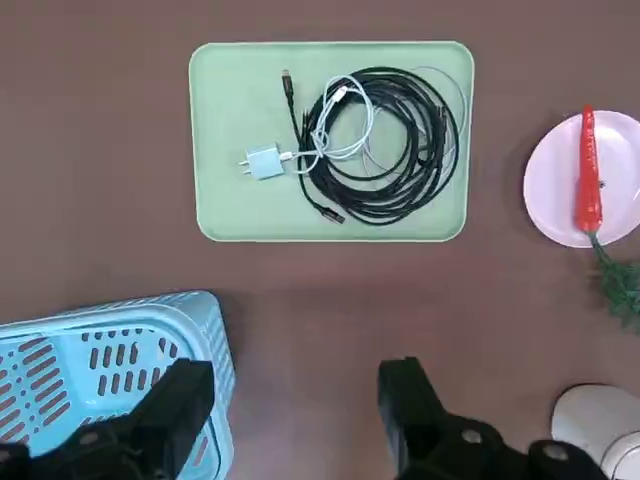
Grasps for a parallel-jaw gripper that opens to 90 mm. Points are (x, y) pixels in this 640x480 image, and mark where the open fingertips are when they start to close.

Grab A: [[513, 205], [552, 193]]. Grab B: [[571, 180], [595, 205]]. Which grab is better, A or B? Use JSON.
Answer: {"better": "A", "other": "too_narrow"}

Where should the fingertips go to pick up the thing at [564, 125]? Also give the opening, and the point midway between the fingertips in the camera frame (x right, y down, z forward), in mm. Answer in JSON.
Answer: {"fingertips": [[513, 201], [551, 191]], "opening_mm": 54, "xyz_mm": [292, -67, 537]}

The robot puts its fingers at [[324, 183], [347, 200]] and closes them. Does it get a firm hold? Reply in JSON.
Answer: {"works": false, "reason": "too_narrow"}

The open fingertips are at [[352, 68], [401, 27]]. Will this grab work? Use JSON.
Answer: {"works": false, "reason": "misses"}

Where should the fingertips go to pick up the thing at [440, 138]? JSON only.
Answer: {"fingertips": [[397, 133], [447, 96]]}

